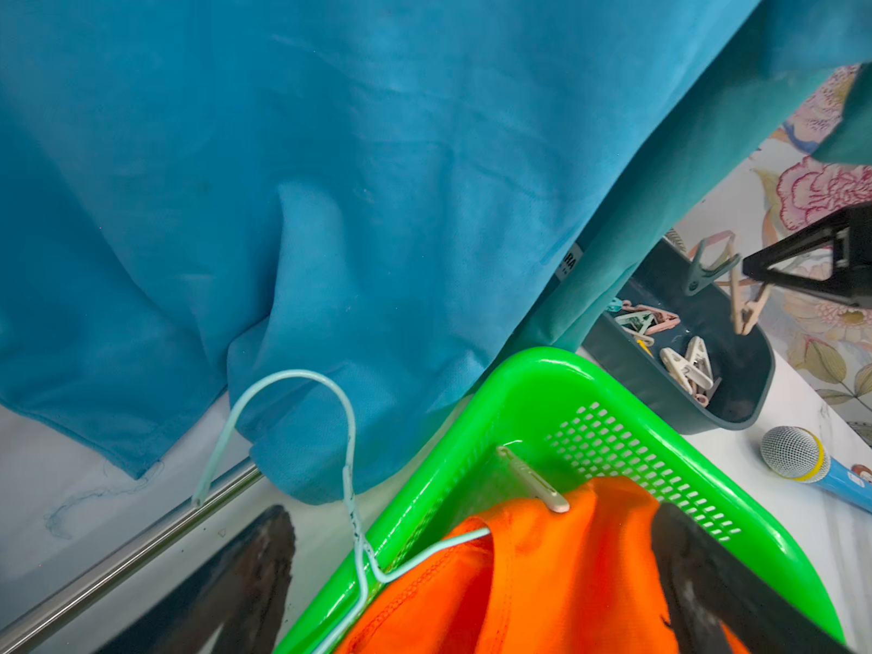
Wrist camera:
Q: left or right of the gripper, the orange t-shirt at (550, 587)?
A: right
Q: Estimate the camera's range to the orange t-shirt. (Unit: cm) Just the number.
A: 22.4
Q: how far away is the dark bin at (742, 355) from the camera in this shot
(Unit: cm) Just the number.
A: 41.4
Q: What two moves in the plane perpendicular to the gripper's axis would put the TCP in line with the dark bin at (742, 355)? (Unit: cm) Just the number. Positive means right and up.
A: (30.3, -13.3)
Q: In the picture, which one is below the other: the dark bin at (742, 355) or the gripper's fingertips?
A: the gripper's fingertips
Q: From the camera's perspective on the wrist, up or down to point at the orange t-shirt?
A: down
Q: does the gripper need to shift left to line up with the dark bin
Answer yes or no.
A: no
